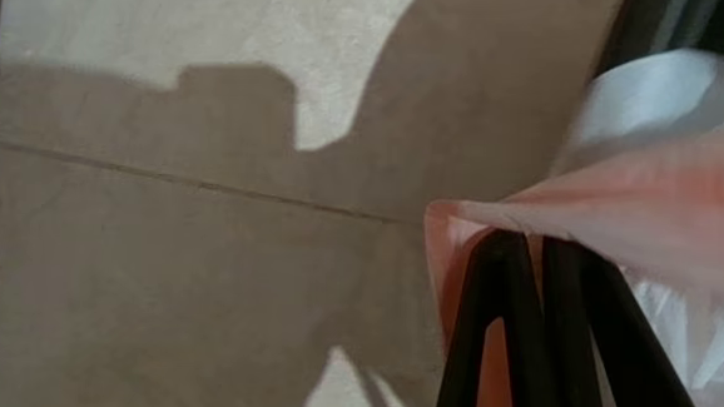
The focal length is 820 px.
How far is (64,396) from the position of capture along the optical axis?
1.374 ft

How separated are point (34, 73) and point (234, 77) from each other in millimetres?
93

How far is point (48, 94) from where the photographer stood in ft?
1.351

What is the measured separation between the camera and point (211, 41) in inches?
16.00

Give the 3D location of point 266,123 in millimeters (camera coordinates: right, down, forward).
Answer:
(-45, -38, 406)

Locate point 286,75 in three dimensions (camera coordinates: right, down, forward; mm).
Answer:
(-35, -60, 404)

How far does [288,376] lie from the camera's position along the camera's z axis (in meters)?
0.411

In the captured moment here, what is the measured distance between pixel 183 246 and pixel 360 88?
0.116 metres

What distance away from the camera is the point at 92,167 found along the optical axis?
0.412 meters

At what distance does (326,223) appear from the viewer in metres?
0.405

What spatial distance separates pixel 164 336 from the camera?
1.359 feet

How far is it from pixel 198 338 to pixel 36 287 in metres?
0.081

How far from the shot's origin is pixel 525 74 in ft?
1.292

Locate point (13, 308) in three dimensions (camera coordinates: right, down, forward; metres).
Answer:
(-0.170, 0.053, 0.418)

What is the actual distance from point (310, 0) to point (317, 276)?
13.2cm

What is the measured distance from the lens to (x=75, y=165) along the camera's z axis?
16.24 inches

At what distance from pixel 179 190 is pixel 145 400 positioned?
107 millimetres
